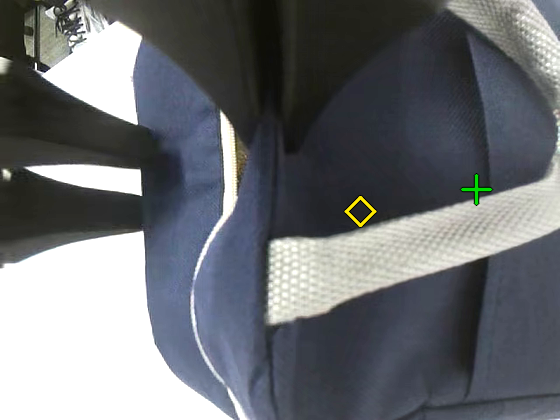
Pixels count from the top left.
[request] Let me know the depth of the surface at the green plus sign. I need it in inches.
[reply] 4.8 in
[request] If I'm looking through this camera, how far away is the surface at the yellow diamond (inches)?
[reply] 4.7 in
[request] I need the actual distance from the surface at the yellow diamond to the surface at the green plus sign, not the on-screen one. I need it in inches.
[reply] 1.4 in
